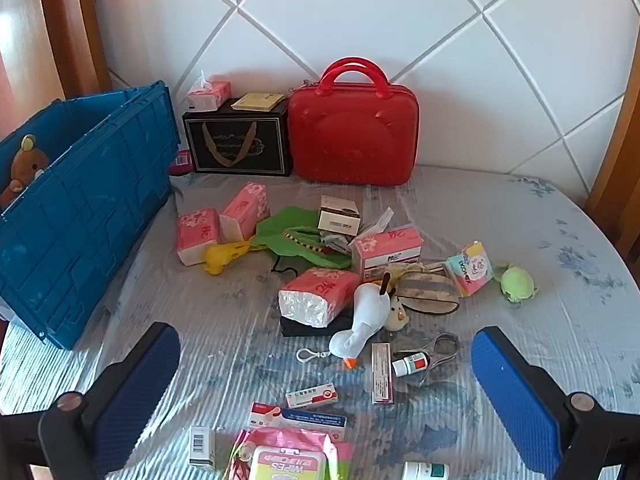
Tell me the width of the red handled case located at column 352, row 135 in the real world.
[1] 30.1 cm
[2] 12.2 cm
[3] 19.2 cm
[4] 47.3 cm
1
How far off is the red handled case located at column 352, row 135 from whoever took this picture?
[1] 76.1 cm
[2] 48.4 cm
1
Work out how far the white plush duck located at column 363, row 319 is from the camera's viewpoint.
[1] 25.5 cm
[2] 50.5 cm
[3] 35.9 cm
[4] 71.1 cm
2
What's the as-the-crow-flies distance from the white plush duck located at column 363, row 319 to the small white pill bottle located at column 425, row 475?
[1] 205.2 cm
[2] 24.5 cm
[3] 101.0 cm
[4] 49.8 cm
2
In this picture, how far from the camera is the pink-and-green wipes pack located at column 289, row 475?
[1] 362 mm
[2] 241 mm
1
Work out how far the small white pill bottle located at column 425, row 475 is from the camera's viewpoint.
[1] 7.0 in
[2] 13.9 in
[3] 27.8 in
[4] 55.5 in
2
